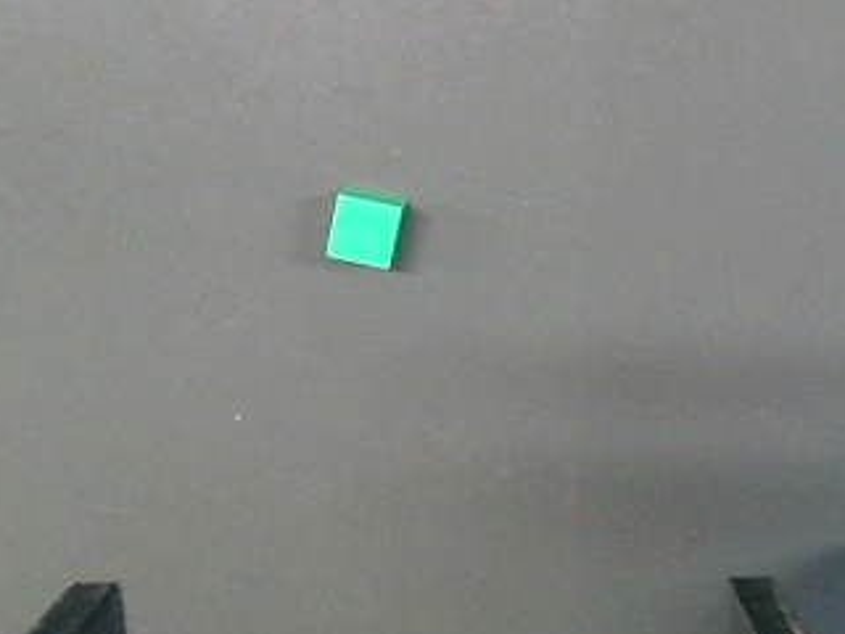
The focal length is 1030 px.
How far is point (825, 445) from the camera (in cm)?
61.2
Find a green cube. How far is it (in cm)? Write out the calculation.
Position in the image: (368, 233)
Endpoints: (358, 266), (373, 196)
Size in pixels = √((373 - 358)² + (266 - 196)²) = 72 px
True size ≈ 4.0 cm
Distance = focal length × true size / size in pixels = 1030 × 4.0 / 72 = 57.2 cm
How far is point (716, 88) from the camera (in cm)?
57.8
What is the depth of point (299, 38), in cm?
57.2
